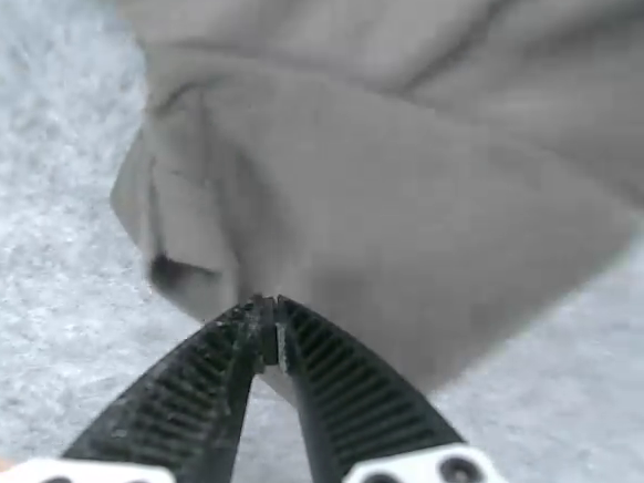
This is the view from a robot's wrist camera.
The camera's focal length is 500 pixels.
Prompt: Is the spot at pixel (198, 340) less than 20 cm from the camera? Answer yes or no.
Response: Yes

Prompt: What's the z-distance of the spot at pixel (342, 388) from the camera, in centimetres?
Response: Its depth is about 9.8 cm.

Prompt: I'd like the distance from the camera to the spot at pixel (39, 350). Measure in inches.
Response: About 5.5 in from the camera.

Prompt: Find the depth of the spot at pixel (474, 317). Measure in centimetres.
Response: Its depth is about 15.5 cm.

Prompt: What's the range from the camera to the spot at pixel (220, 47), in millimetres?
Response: Approximately 120 mm.

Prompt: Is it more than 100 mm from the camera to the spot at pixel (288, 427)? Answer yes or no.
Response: Yes

